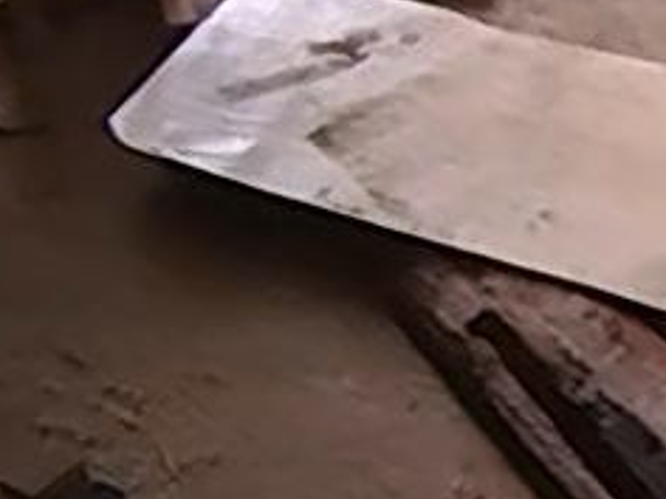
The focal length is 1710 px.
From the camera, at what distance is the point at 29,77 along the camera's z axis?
128.6cm

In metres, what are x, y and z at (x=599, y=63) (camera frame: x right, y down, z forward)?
(0.198, -0.138, 1.254)

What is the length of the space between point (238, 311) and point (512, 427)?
0.205 m

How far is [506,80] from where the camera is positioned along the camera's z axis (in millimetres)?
1217

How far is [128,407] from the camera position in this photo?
3.412 feet

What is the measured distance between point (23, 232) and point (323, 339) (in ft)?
0.733

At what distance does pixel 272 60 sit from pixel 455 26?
147 millimetres

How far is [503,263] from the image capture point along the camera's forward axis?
108.0 centimetres

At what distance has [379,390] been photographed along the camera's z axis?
1037 millimetres

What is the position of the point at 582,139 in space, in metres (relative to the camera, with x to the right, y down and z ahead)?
(0.171, -0.075, 1.159)

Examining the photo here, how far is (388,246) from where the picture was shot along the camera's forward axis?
43.56 inches

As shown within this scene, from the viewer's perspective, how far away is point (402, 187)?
1121 millimetres

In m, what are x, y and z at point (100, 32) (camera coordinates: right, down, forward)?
(-0.176, -0.165, 1.310)

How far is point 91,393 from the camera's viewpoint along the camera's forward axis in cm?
104.7

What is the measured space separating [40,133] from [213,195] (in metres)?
0.157

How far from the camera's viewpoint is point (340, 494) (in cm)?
98.2
